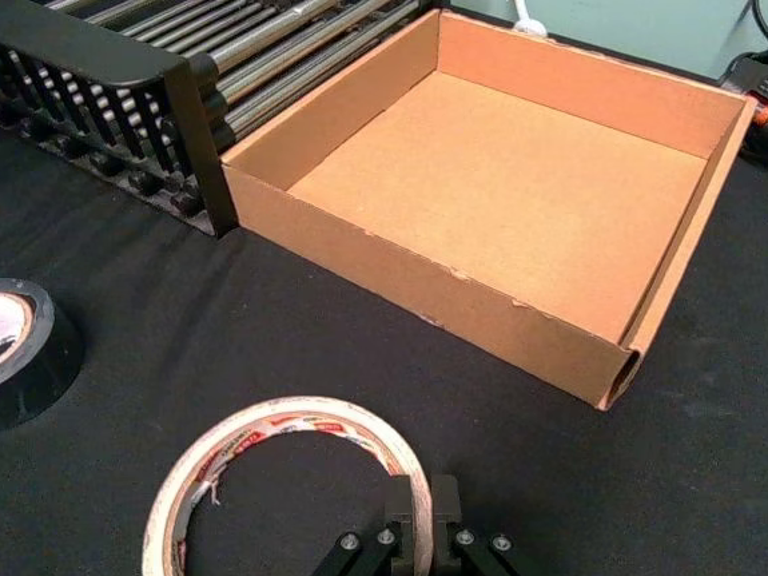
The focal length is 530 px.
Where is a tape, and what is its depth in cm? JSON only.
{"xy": [27, 346], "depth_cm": 19.6}
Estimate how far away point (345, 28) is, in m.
0.287
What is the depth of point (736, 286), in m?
0.245
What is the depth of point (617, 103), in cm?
31.4
